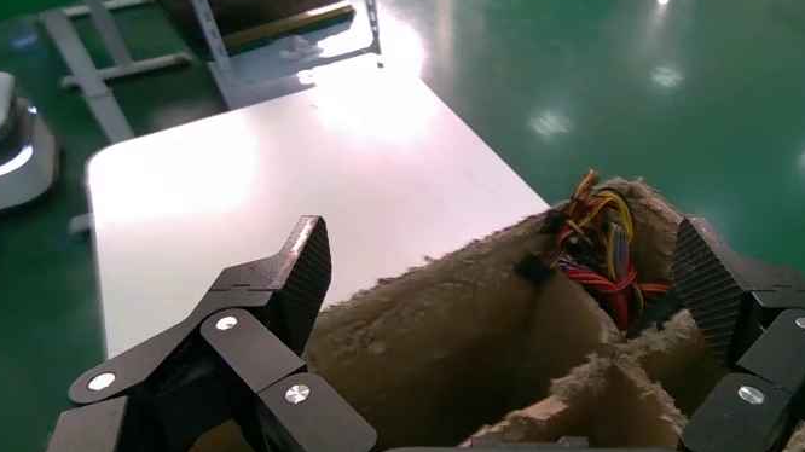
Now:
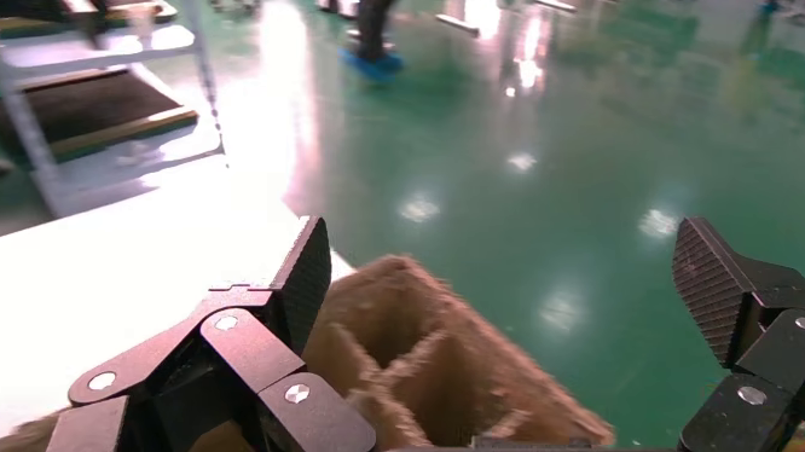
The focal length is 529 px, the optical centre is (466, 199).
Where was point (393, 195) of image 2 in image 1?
[530, 106]
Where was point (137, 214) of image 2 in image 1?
[307, 108]
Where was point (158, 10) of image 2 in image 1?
out of view
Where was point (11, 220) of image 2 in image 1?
[192, 108]
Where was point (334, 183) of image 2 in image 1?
[477, 89]
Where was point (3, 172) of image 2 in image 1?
[186, 63]
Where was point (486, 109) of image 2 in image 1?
[637, 16]
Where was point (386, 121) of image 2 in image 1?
[531, 26]
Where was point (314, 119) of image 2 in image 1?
[457, 21]
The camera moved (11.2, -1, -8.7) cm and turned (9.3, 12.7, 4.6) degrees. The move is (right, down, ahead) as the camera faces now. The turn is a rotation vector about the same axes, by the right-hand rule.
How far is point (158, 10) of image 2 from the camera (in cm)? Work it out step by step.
Same point in image 1: out of view, so can't triangulate
Depth by eye ≈ 166.7 cm
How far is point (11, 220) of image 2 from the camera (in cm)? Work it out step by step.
Same point in image 1: (192, 108)
Lens distortion: small
With the camera's turn undone = (192, 108) rotated by (-9.3, -12.7, -4.6) degrees = (22, 218)
Disparity in x = 22 - 11 = 11 px
Pixels from centre = 22 - 466 = -444 px
Depth = (focal length · move right - pixels from centre · move ahead) / disparity = (529 · 11.2 - (-444) · (-8.7)) / 11 = (5924.8 - 3862.8) / 11 = 2062 / 11 = 187.5 cm
